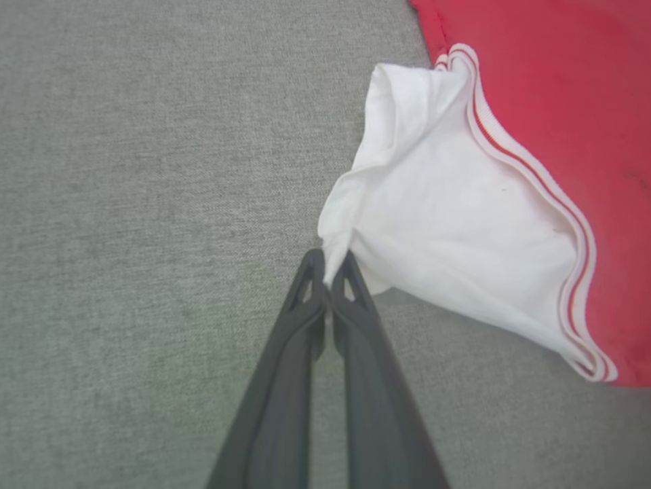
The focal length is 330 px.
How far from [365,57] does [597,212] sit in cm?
13.8

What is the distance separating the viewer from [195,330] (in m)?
0.127

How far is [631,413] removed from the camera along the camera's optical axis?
0.432 ft

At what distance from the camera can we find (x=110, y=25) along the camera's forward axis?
0.169 meters

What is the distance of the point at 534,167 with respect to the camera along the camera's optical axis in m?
0.148

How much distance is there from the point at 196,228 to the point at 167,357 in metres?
0.050

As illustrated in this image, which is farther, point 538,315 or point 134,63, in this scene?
point 134,63

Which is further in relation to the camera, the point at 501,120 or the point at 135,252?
the point at 501,120

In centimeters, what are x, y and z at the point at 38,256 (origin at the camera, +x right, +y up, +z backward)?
(-11.1, -0.5, -13.0)

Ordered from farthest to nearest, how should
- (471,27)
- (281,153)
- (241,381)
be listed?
(471,27) > (281,153) > (241,381)

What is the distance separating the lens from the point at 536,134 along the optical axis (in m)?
0.158

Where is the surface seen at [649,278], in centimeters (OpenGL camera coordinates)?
(14.8, -1.6, -13.8)

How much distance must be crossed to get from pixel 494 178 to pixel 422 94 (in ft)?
0.163

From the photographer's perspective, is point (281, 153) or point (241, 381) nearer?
point (241, 381)

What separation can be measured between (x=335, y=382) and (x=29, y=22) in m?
0.238

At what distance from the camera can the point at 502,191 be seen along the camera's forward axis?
143mm

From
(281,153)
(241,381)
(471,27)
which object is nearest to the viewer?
(241,381)

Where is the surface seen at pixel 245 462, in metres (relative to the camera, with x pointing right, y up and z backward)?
(-0.012, -0.033, -0.052)

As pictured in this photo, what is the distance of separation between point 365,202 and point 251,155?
0.057m

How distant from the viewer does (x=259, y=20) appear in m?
0.174

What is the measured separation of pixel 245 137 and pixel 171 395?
0.108 metres

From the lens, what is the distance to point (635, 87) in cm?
17.8

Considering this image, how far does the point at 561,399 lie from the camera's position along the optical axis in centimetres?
13.1
